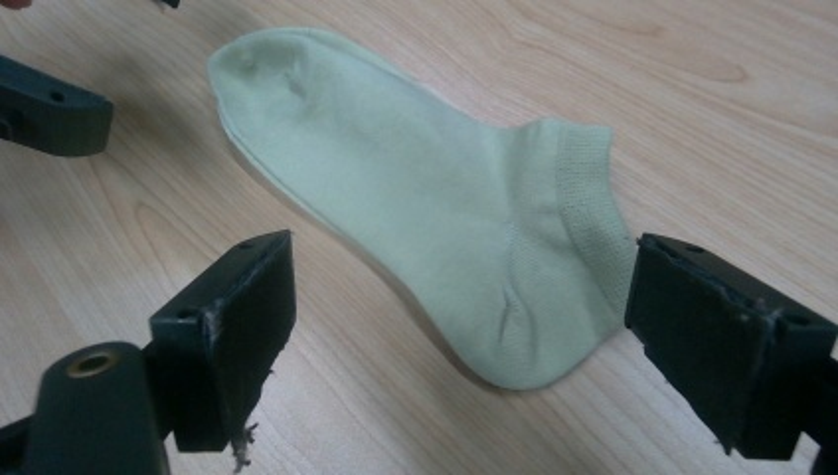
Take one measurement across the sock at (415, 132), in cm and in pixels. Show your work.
Physical size ~ 17.7 cm
Edge pixels: (305, 29), (619, 324)
Apparent size = sqrt((619 - 305)**2 + (324 - 29)**2) = 431 px
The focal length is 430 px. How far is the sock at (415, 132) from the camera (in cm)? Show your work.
Depth = focal length * physical size / apparent size = 430 * 17.7 / 431 = 17.7 cm
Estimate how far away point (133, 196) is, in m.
0.190
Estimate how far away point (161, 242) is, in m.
0.180
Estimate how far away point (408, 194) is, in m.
0.166
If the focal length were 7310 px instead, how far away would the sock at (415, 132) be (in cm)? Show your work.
Depth = focal length * physical size / apparent size = 7310 * 17.7 / 431 = 300.2 cm
